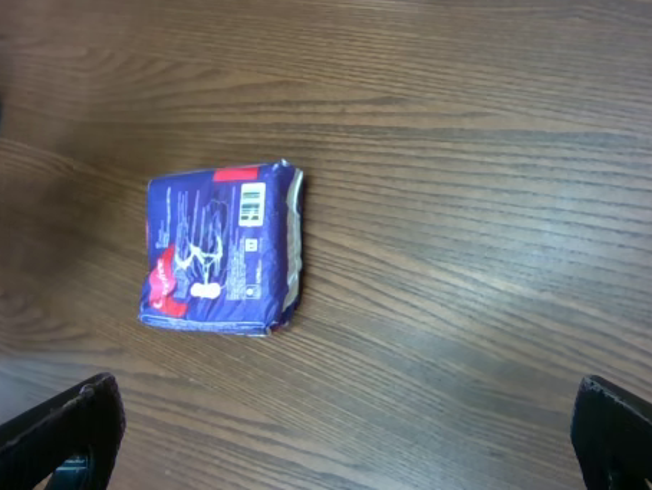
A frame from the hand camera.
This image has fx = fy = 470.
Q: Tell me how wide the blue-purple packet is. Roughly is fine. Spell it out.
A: Twelve centimetres
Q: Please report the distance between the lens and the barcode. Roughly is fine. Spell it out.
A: Thirty-five centimetres
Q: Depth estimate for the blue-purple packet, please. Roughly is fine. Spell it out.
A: Thirty-four centimetres
